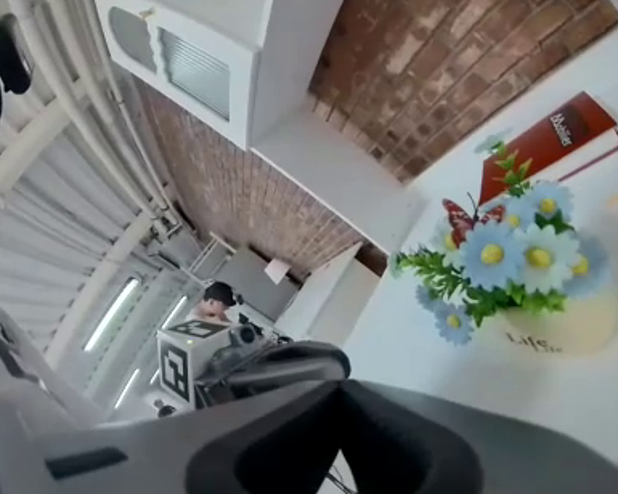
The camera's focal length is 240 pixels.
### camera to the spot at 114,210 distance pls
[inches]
97.4 in

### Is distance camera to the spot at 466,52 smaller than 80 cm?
Yes

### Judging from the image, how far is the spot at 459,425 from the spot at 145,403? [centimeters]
552.4 cm

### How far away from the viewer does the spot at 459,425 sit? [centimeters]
5.2 cm

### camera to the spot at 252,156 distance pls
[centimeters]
128.6 cm

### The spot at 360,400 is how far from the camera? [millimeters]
82 mm

